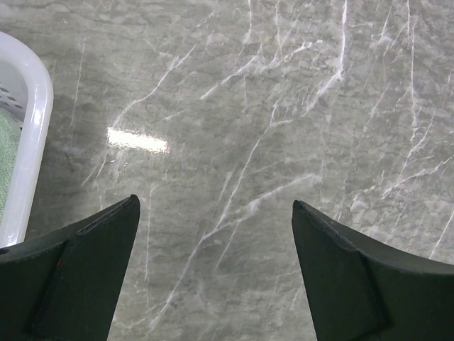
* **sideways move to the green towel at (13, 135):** 6 in to the left
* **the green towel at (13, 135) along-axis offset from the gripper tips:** 3 in
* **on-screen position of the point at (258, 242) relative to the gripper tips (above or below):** below
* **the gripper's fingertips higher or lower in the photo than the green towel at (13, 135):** lower
